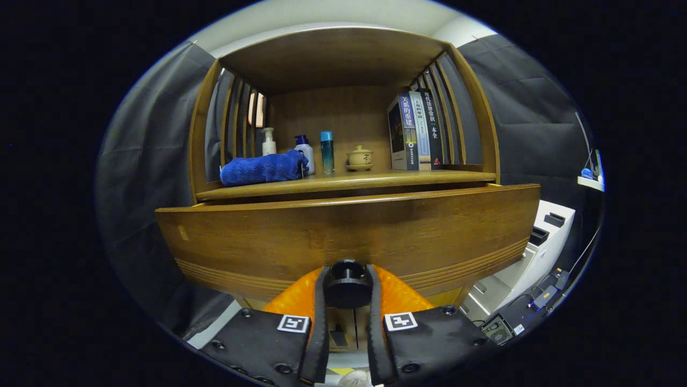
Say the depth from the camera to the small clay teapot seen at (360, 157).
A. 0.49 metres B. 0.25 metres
A.
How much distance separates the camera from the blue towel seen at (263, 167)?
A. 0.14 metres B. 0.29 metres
B.
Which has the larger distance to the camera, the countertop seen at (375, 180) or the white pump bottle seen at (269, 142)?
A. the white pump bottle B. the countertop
A.
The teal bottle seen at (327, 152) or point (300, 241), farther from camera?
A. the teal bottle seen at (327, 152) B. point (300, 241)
A.
